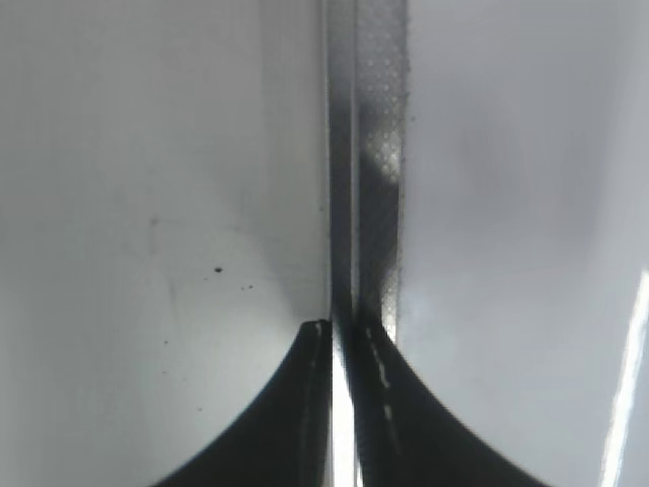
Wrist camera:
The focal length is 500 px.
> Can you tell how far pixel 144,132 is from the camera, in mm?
About 109 mm.
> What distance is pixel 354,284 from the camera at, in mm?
Close to 120 mm.
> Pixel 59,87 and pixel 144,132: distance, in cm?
That's roughly 1.9 cm.
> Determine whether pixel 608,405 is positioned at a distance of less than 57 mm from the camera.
No
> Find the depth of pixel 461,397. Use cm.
It's 13.2 cm away.
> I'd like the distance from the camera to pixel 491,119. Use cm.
Estimated at 10.9 cm.
